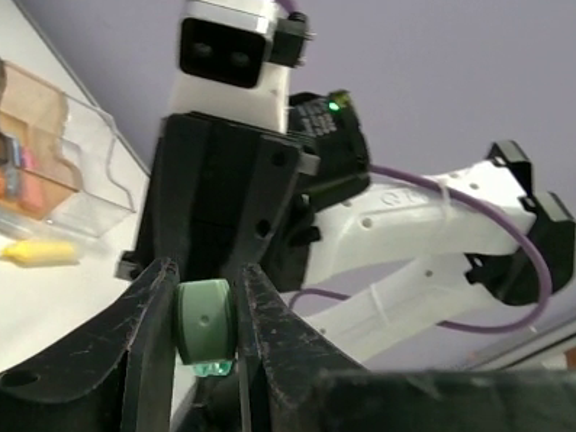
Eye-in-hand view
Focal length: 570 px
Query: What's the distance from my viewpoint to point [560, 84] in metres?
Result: 0.748
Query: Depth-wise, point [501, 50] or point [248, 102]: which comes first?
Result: point [248, 102]
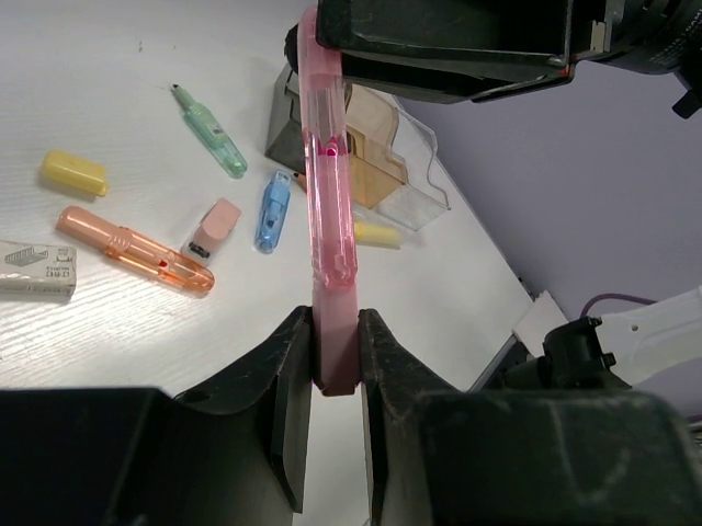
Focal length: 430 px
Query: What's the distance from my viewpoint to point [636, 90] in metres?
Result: 0.619
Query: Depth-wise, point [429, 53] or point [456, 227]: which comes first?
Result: point [429, 53]
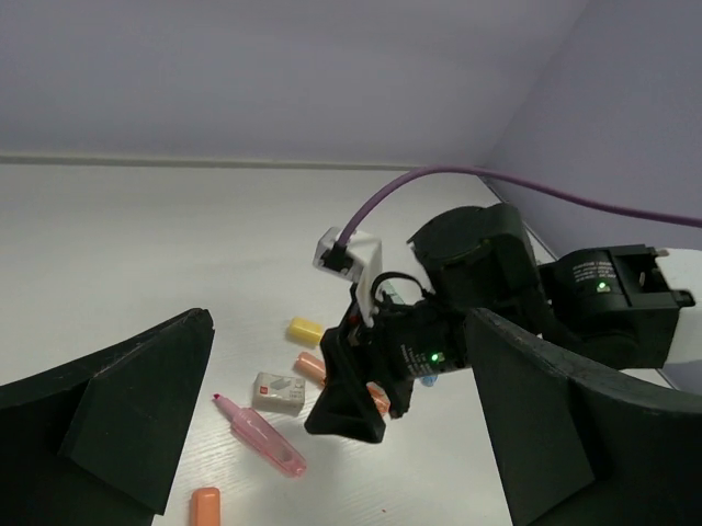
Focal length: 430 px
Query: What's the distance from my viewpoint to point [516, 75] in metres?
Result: 0.886
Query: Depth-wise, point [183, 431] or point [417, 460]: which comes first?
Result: point [183, 431]
